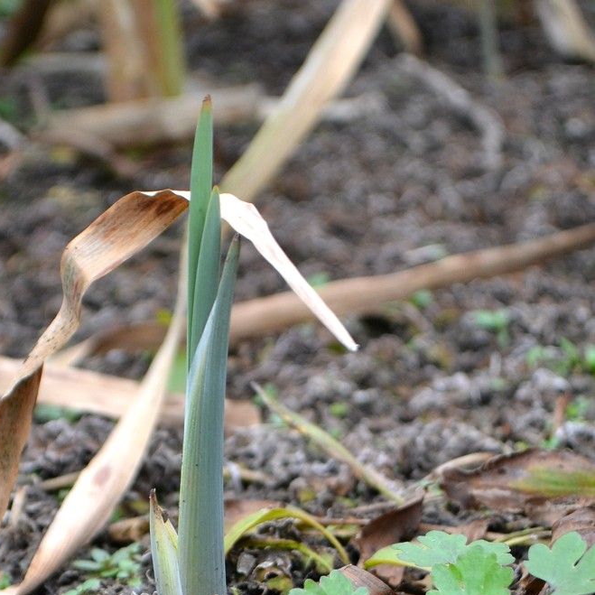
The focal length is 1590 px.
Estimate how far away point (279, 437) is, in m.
0.72
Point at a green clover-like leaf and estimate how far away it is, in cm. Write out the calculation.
Position in the image: (446, 549)
Edges: (391, 548), (508, 549)
Span in pixels = sqrt((508 - 391)^2 + (549 - 548)^2) = 117 px
Actual span: about 3.7 cm
Distance = focal length * actual span / span in pixels = 1590 * 3.7 / 117 = 50.3 cm
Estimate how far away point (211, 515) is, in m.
0.51
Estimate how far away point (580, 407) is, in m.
0.74
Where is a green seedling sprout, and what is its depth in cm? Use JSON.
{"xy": [200, 450], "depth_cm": 50.5}
